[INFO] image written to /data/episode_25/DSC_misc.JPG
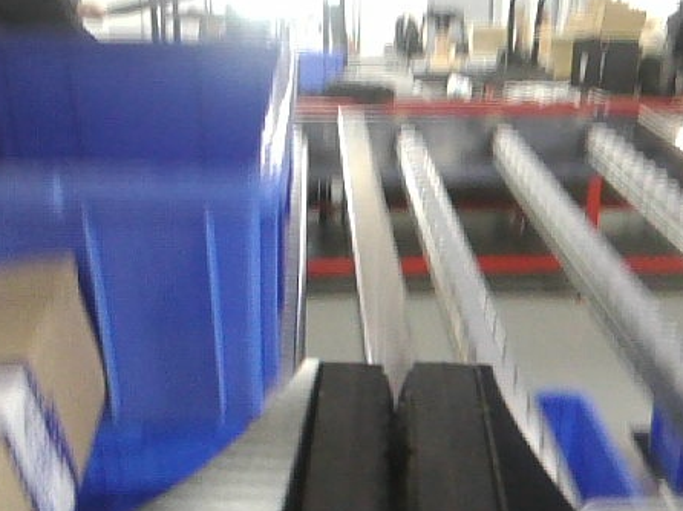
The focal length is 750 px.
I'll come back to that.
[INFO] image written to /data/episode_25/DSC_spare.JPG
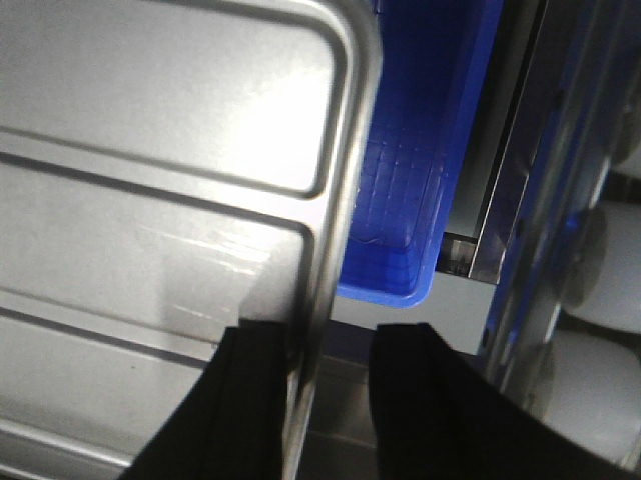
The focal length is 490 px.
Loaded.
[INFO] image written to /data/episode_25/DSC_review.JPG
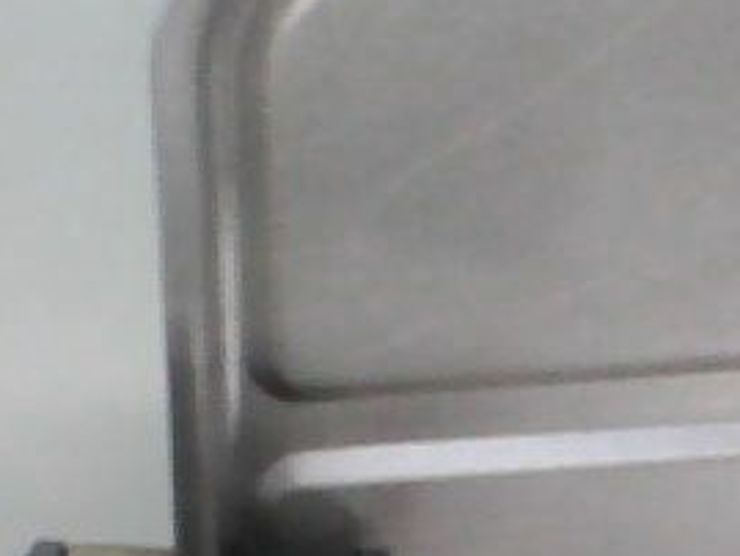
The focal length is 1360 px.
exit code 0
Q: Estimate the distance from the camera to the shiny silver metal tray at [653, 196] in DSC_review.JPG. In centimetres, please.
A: Roughly 11.7 centimetres.
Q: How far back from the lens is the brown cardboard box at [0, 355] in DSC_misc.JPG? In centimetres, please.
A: It's roughly 35.7 centimetres from the lens.
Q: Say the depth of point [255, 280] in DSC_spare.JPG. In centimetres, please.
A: Roughly 11.5 centimetres from the viewpoint.
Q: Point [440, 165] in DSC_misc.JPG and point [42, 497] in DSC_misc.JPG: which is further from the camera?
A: Point [440, 165] in DSC_misc.JPG is the farther one.
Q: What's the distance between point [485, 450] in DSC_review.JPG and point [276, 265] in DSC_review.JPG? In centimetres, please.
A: approx 2.6 centimetres
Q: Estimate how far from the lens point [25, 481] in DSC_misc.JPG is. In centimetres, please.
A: About 35.3 centimetres from the camera.
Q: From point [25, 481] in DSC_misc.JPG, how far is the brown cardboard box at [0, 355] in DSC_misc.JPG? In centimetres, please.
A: ~5.8 centimetres
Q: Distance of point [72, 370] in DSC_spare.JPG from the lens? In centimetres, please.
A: That's 12.9 centimetres.
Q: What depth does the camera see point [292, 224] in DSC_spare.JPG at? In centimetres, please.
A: Its depth is about 10.9 centimetres.
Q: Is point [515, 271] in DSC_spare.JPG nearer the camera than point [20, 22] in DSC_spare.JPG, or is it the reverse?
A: I'd say point [20, 22] in DSC_spare.JPG.
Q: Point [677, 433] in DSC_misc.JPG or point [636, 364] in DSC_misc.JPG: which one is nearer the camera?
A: Should be point [677, 433] in DSC_misc.JPG.
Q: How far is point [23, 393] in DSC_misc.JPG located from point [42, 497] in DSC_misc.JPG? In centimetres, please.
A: roughly 5.2 centimetres
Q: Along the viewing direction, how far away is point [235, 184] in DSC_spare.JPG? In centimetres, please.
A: Point [235, 184] in DSC_spare.JPG sits about 10.8 centimetres away.
